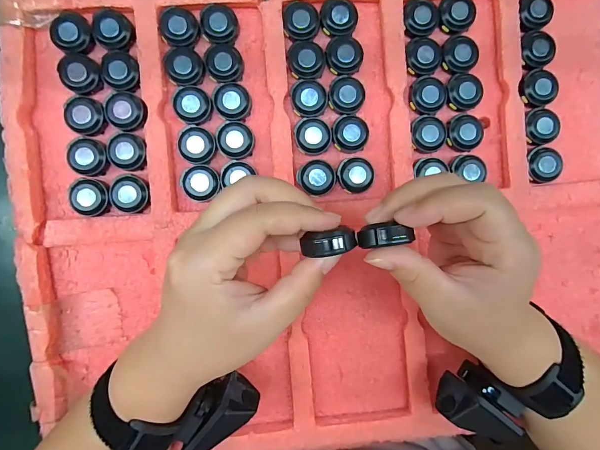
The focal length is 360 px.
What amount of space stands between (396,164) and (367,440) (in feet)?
0.744

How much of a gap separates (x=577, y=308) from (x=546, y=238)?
6.7 centimetres

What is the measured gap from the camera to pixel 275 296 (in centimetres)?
18.3

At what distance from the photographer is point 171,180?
0.285 m

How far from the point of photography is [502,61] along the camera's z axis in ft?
0.936

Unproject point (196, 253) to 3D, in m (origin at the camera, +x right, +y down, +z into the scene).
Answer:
(-0.048, 0.013, 0.167)

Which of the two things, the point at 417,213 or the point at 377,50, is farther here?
the point at 377,50

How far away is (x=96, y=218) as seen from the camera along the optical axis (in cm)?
28.3

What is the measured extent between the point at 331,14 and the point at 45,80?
0.236 meters

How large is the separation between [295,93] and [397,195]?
0.144 m

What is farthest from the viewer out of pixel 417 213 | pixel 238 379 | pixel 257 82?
pixel 257 82

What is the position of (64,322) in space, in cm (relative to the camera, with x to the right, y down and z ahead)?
(-18.6, 7.7, 29.1)

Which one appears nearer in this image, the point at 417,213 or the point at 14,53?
the point at 417,213

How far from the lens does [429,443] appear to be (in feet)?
1.177

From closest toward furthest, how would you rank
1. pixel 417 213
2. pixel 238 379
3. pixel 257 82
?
pixel 417 213
pixel 238 379
pixel 257 82

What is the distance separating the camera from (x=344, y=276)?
0.302 meters

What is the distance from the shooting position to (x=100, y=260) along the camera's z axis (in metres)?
0.293

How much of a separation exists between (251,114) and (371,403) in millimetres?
264

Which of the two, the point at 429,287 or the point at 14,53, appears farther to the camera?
the point at 14,53

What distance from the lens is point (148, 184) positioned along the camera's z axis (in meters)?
0.284

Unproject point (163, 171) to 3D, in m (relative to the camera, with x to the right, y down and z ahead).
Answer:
(-0.107, -0.042, 0.281)

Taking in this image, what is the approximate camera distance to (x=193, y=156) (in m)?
0.281

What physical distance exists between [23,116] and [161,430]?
9.87 inches
